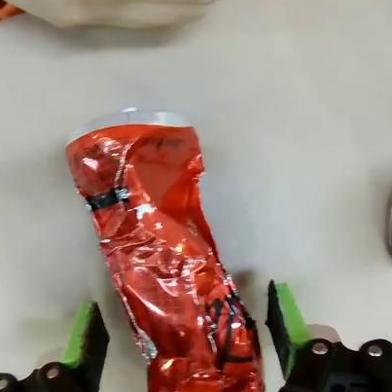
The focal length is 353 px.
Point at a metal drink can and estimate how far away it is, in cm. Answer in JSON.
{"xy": [161, 285], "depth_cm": 12.6}
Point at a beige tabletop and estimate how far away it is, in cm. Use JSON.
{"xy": [321, 121], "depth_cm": 17.0}
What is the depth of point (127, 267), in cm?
12.8
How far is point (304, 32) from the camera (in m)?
0.17
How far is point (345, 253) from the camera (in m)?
0.17
